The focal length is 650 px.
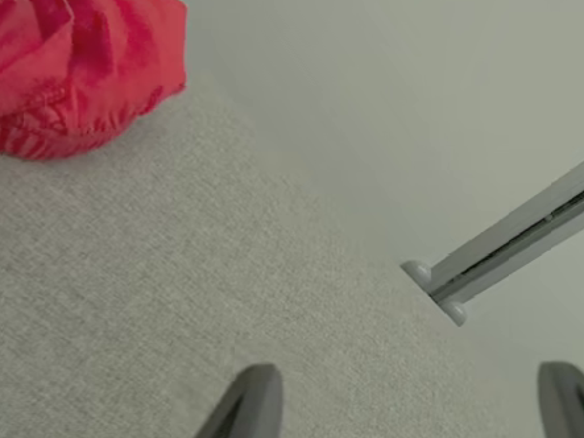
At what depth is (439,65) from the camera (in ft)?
2.235

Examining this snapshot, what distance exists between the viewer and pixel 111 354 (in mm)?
210

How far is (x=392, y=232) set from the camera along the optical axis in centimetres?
77.3

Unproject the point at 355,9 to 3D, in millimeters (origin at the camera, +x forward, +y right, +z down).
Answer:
(683, 67, -206)

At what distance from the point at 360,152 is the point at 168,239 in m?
0.503

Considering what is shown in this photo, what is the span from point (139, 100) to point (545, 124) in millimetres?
533

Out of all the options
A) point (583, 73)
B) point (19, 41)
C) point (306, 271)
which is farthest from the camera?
point (583, 73)

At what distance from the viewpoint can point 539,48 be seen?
64.4 cm

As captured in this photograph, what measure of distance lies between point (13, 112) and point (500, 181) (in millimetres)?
588

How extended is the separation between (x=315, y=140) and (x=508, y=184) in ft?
0.724

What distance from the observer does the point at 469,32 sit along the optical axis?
0.658 meters

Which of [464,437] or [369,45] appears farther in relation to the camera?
[369,45]

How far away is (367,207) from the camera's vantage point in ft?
2.524

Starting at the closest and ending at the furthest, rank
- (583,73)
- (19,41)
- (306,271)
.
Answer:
1. (19,41)
2. (306,271)
3. (583,73)

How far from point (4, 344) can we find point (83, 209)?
6.7 cm

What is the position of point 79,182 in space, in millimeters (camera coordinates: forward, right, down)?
(252, -73, -11)

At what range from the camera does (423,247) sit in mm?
774

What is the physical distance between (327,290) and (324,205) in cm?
8.0

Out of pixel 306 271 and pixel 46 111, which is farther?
pixel 306 271

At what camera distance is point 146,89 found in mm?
256

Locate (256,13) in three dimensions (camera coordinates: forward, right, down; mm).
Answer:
(715, -30, -204)

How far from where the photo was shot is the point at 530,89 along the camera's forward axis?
0.663 m
